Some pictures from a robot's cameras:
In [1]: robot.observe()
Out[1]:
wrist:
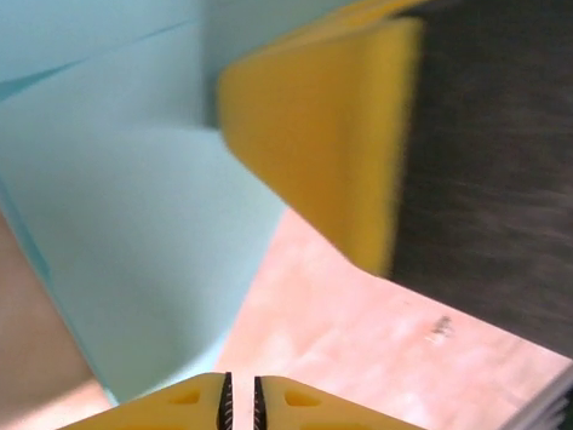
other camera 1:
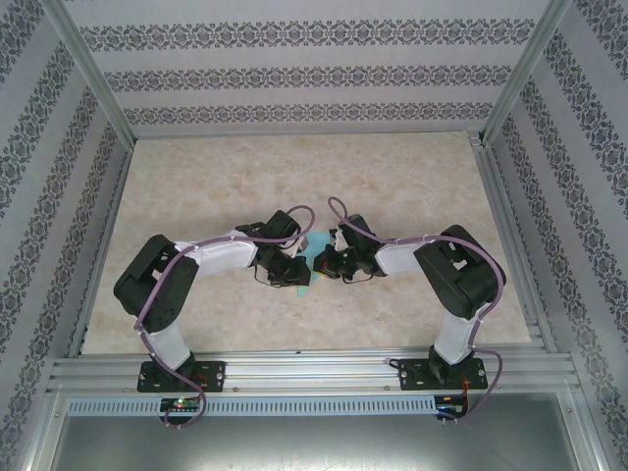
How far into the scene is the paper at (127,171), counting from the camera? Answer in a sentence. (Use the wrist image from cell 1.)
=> From the look of it, the paper at (127,171) is 0.083 metres from the camera.
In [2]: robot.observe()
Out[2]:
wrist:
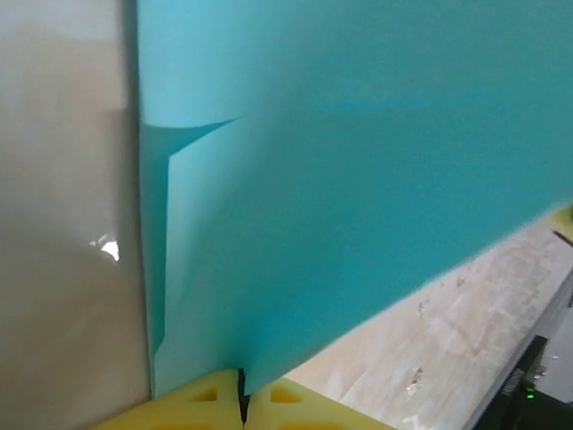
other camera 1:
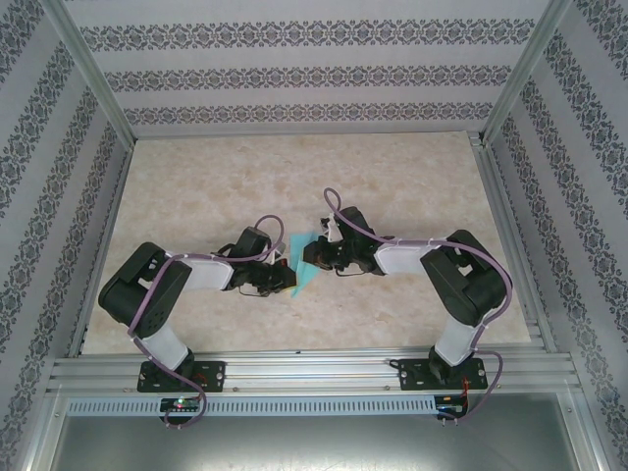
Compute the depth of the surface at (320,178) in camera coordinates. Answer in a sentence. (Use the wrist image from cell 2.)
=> The surface at (320,178) has a depth from the camera of 0.071 metres.
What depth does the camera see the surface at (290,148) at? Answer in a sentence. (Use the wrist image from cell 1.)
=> The camera sees the surface at (290,148) at a depth of 0.074 metres.
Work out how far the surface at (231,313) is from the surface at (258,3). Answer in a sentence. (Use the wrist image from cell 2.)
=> The distance from the surface at (231,313) to the surface at (258,3) is 0.047 metres.
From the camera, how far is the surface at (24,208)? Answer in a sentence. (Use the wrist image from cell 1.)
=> Measured from the camera, the surface at (24,208) is 0.075 metres away.
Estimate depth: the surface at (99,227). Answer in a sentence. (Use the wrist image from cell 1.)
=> The distance from the camera to the surface at (99,227) is 0.084 metres.
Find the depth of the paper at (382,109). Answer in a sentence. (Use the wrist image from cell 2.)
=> The paper at (382,109) sits 0.068 metres from the camera.
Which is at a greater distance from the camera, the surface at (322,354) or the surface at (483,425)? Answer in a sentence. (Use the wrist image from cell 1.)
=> Of the surface at (322,354) and the surface at (483,425), the one farther from the camera is the surface at (483,425).
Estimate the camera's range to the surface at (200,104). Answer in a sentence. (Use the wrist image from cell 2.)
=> The surface at (200,104) sits 0.064 metres from the camera.
